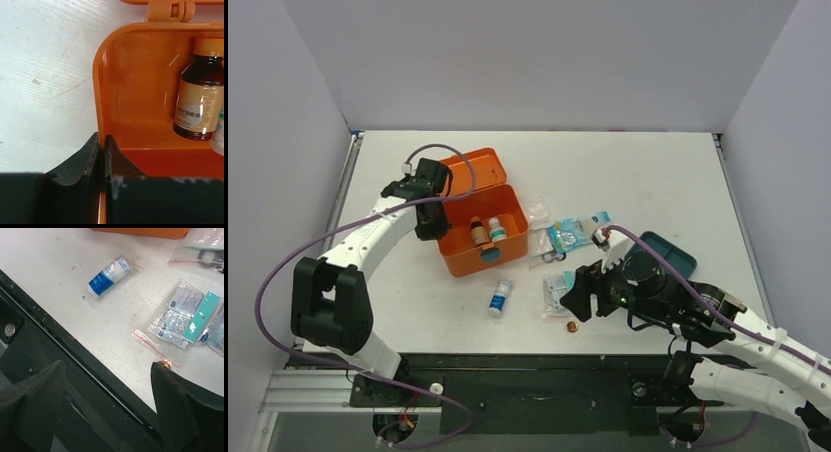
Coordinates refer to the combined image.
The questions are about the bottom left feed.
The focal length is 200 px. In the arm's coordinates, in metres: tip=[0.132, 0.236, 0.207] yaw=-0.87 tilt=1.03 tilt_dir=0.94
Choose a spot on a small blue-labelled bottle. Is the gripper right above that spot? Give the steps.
Small blue-labelled bottle: at (108, 275)
Going straight down, the gripper lands at: (154, 363)
Offset right in the image ≈ -0.070 m
Offset up in the image ≈ 0.152 m
Image right, in the arm's axes = (cos(yaw), sin(yaw)) = (cos(-0.87), sin(-0.87)) = (0.645, -0.764)
Image up, in the arm's axes = (-sin(yaw), cos(yaw)) = (0.764, 0.645)
Move = offset right × image right + offset up × image up = -0.070 × (0.645, -0.764) + 0.152 × (0.764, 0.645) = (0.071, 0.152) m
Target = tip + move = (0.132, 0.236) + (0.071, 0.152) = (0.203, 0.388) m
Length of the move = √(0.071² + 0.152²) = 0.168 m
Lined up (within 0.02 m)? 0.168 ≥ 0.02, so no
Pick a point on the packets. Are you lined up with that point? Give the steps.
Packets: at (204, 323)
Going straight down, the gripper lands at: (154, 363)
Offset right in the image ≈ 0.078 m
Offset up in the image ≈ 0.058 m
Image right, in the arm's axes = (cos(yaw), sin(yaw)) = (cos(-0.87), sin(-0.87)) = (0.645, -0.764)
Image up, in the arm's axes = (-sin(yaw), cos(yaw)) = (0.764, 0.645)
Move = offset right × image right + offset up × image up = 0.078 × (0.645, -0.764) + 0.058 × (0.764, 0.645) = (0.095, -0.022) m
Target = tip + move = (0.132, 0.236) + (0.095, -0.022) = (0.227, 0.214) m
Length of the move = √(0.095² + (-0.022)²) = 0.098 m
Lined up (within 0.02 m)? 0.098 ≥ 0.02, so no
